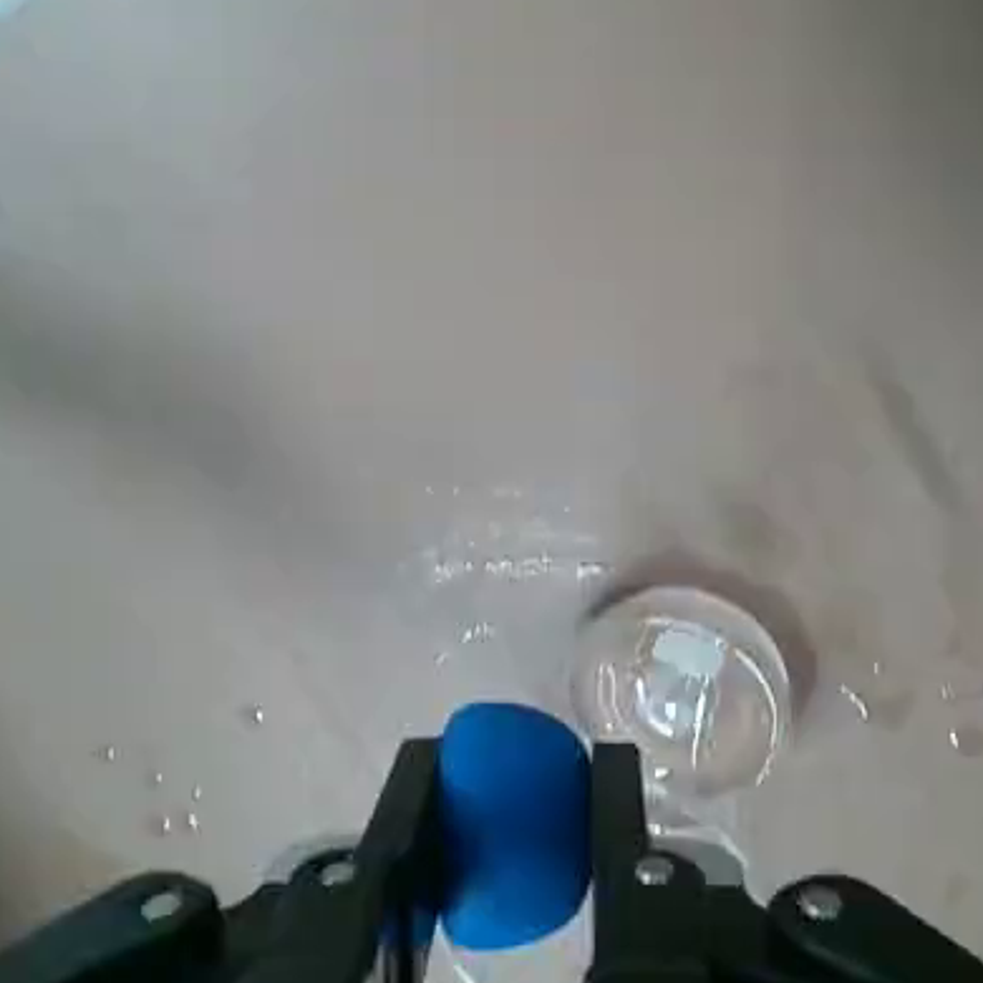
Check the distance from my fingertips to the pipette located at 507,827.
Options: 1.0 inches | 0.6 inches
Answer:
1.0 inches
